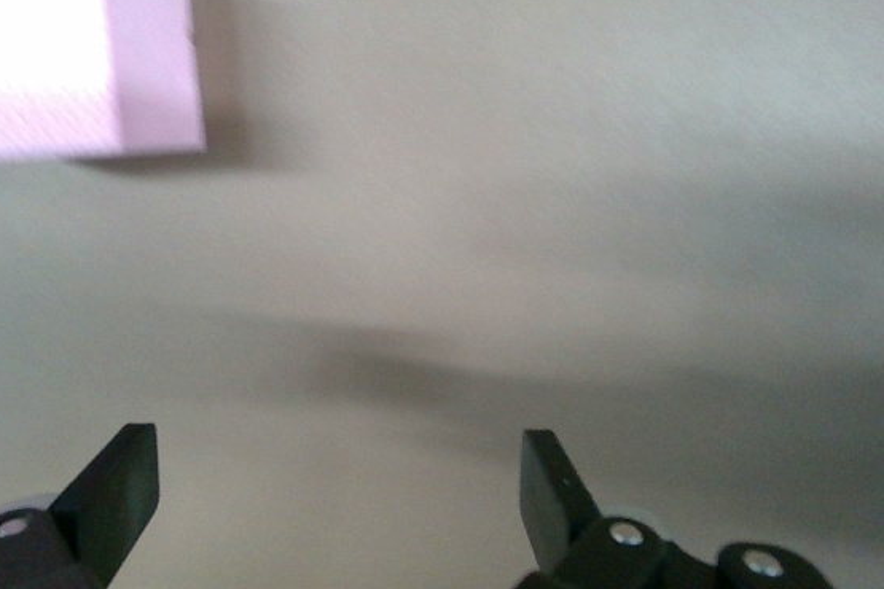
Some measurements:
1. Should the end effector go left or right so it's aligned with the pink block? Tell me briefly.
From what I can see, left.
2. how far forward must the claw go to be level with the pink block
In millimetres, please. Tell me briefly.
9 mm ahead.
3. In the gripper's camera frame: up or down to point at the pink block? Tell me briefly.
It's up.
